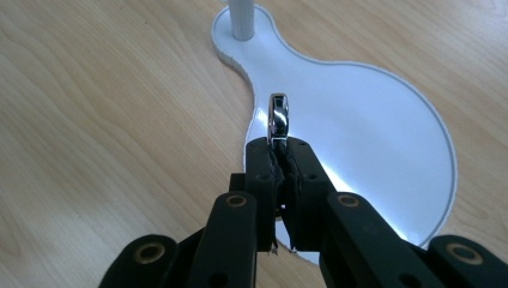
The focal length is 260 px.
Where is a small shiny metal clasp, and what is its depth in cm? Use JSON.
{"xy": [279, 107], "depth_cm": 10.3}
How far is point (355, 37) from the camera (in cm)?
24.6
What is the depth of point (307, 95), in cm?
22.2
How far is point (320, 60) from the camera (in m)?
0.24
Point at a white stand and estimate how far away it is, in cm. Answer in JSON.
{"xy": [369, 123], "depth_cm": 21.6}
